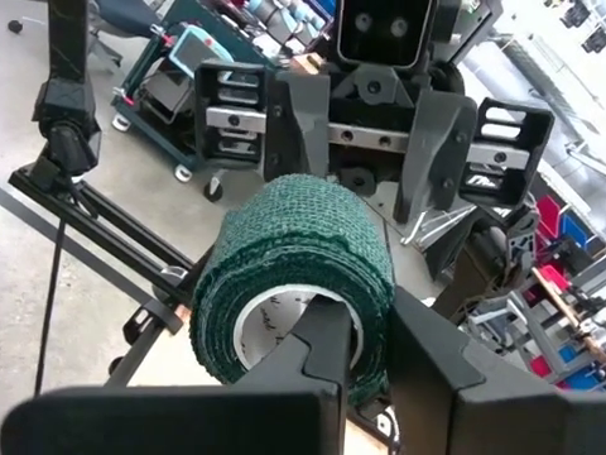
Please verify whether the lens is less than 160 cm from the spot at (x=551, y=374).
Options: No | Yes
No
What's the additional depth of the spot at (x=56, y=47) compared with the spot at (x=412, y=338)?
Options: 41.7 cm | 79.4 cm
41.7 cm
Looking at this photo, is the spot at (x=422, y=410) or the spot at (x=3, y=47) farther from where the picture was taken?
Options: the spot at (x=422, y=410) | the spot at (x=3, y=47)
the spot at (x=3, y=47)
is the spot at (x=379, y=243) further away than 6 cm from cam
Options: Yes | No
Yes
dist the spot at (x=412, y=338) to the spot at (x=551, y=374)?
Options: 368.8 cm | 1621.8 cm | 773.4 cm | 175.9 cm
368.8 cm
